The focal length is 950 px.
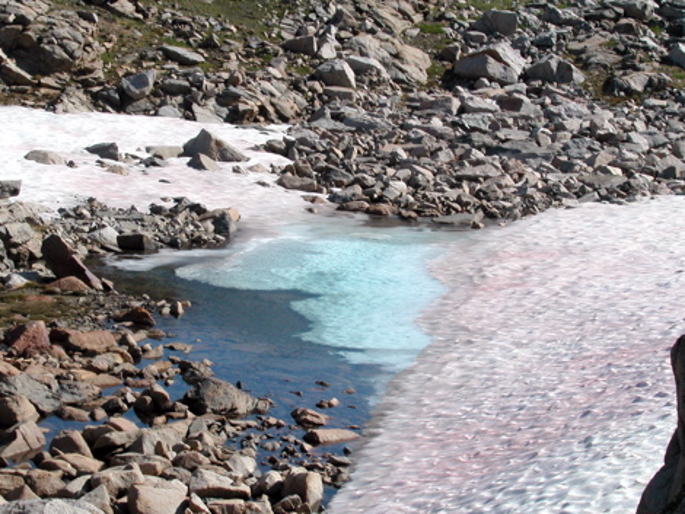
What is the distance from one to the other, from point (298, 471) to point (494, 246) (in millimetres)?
12395

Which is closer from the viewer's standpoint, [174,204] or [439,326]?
[439,326]

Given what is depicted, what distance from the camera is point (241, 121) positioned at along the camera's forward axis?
110 feet

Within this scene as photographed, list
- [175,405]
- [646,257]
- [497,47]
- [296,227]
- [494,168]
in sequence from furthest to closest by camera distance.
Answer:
[497,47] > [494,168] > [296,227] > [646,257] > [175,405]

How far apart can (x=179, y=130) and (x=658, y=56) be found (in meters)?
25.8

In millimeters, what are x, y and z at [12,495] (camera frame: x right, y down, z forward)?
(-3404, 2465, 9773)

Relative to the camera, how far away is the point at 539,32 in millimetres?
48113

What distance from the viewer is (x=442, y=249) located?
2249cm

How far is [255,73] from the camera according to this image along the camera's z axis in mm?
37304

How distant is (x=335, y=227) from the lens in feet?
80.1

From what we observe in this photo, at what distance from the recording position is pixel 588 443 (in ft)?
37.2

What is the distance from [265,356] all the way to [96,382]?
2.98 meters

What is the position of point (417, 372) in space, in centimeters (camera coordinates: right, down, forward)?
(116, 179, 1488)

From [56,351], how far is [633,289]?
10.5 metres

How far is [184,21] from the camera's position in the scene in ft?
133

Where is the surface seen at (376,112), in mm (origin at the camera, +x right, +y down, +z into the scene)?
(1255, -5301, 35071)

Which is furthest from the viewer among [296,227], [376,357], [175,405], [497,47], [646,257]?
[497,47]

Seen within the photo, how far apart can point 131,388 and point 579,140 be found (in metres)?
22.1

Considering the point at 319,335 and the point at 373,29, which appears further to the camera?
the point at 373,29

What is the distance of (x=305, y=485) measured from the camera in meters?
10.5

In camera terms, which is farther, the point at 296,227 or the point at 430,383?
the point at 296,227

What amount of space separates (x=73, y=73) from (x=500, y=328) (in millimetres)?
23708

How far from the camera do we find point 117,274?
1999 cm
